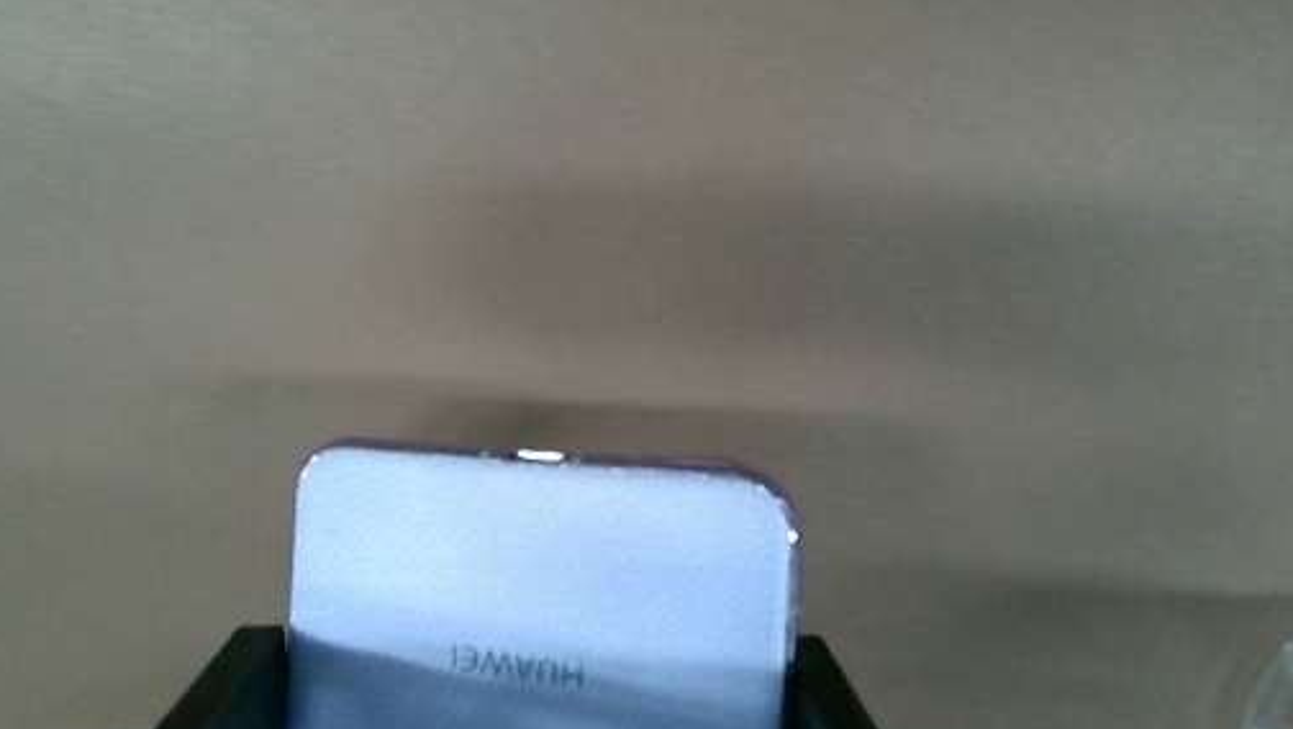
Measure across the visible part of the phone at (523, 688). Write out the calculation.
Actual size ~ 6.9 cm
Endpoints: (290, 678), (782, 701)
Size in pixels = sqrt((782 - 290)**2 + (701 - 678)**2) = 493 px
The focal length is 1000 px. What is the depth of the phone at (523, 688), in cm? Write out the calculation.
Distance = focal length * actual size / size in pixels = 1000 * 6.9 / 493 = 14.0 cm
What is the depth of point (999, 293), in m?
0.203
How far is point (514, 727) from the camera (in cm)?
13.5
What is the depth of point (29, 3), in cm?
18.8
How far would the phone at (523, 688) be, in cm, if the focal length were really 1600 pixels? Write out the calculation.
Distance = focal length * actual size / size in pixels = 1600 * 6.9 / 493 = 22.4 cm
